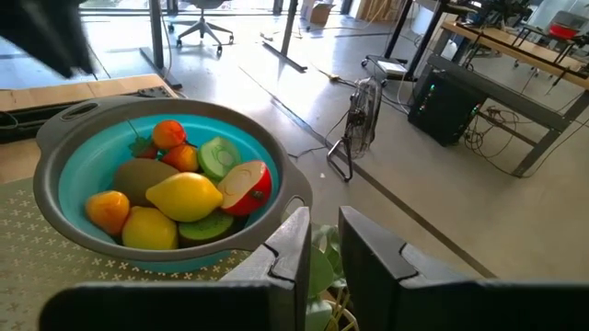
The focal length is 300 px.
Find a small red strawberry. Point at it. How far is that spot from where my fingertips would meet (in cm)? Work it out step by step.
Where the fingertips would meet: at (329, 216), depth ≈ 10.9 cm
Small red strawberry: at (144, 150), depth ≈ 30.2 cm
Forward = object depth - fingertip depth = 30.2 - 10.9 = 19.3 cm
Right of the fingertips ≈ -17.0 cm
Down from the fingertips ≈ -3.5 cm
Straight-line distance = √(forward² + right² + down²) = √(19.3² + (-17.0)² + (-3.5)²) = 26.0 cm
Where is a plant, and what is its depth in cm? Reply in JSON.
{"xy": [324, 315], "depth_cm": 19.3}
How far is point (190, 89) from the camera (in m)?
2.414
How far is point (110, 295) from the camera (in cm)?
3.4
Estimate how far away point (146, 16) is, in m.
3.317
